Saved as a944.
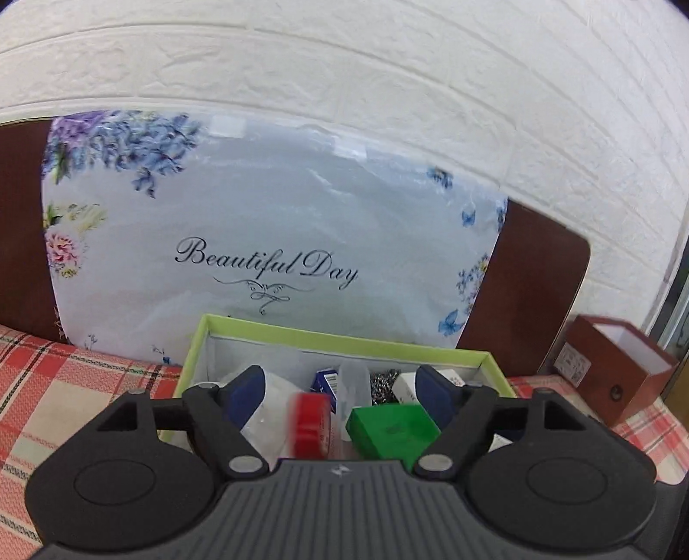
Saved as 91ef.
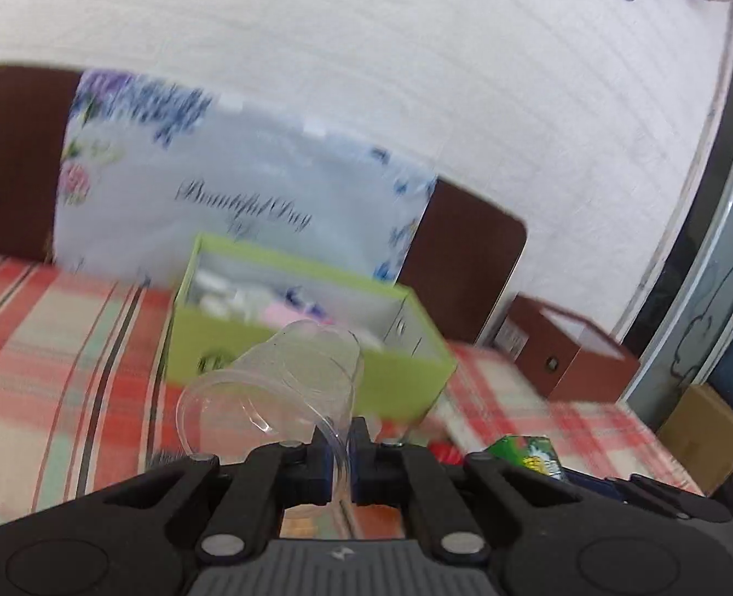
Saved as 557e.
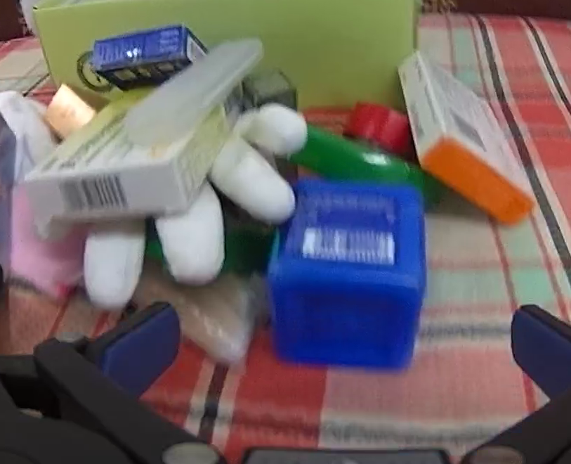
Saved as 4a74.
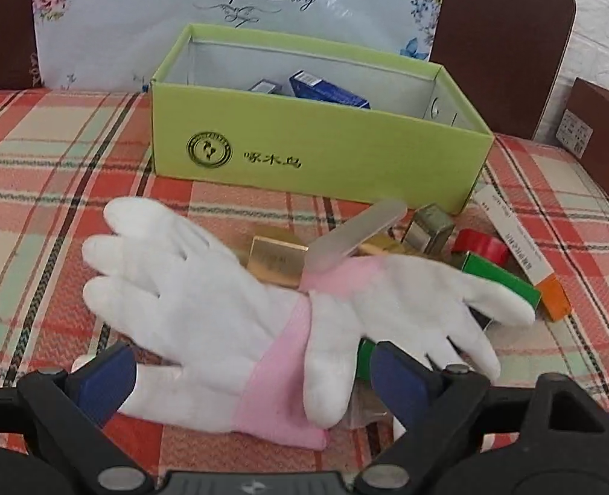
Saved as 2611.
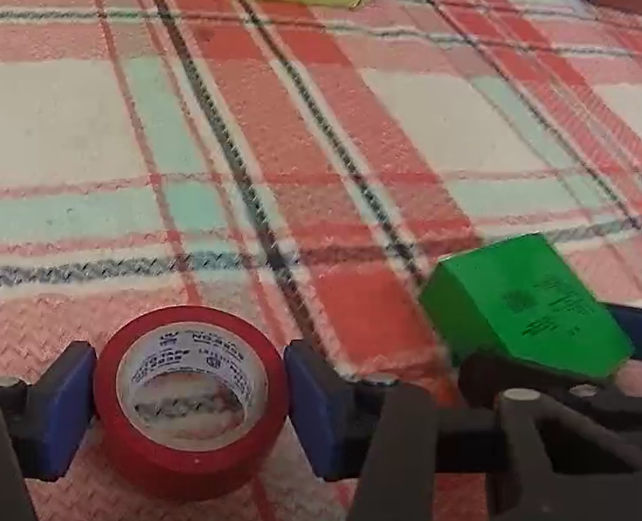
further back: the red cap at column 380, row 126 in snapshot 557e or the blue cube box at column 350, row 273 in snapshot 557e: red cap
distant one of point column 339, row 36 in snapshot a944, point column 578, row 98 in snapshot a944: point column 578, row 98 in snapshot a944
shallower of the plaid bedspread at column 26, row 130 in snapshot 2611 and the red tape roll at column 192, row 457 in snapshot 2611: red tape roll
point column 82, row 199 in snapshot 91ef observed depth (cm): 39
